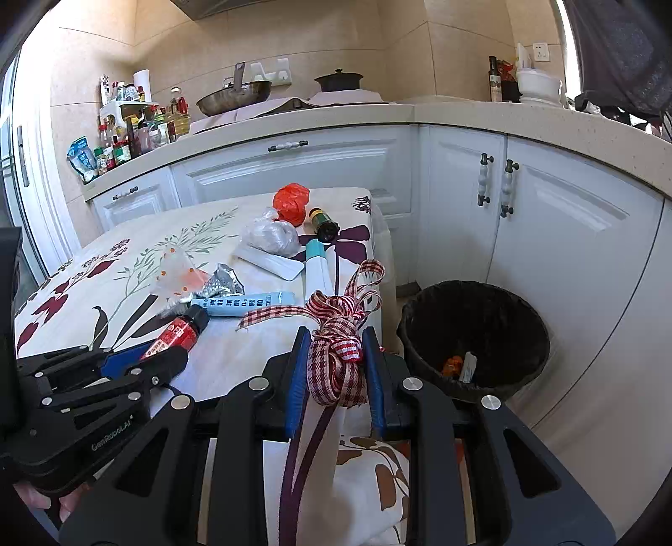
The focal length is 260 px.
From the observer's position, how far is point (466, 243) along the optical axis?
2.028 feet

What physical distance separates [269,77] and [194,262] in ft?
3.586

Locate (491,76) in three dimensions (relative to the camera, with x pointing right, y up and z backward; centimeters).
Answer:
(54.1, 68.3, -59.2)

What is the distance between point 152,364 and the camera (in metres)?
0.115

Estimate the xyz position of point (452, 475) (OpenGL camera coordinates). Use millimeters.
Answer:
(26, -47, -41)

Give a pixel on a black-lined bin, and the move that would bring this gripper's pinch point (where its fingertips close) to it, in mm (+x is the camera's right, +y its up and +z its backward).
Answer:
[507,319], offset (339, -61, -301)

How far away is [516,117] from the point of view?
11.94 inches

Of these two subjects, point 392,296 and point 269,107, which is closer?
point 392,296

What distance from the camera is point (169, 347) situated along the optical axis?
0.449 feet

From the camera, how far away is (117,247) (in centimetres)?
39.5

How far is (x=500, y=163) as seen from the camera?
16.23 inches

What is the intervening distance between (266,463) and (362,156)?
2.595 ft

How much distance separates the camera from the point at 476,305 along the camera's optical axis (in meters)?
0.477

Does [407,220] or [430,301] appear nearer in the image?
[430,301]

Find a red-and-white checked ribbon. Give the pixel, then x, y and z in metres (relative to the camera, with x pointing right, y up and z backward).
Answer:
(336, 364), at (-0.001, -0.039, -0.103)

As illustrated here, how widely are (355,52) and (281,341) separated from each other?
4.530 feet

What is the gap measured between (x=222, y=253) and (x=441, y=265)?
68.7cm

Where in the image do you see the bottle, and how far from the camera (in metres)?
(176, 334), 0.152 metres

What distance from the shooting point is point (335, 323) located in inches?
4.91

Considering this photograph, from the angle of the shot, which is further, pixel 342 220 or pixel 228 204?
pixel 228 204
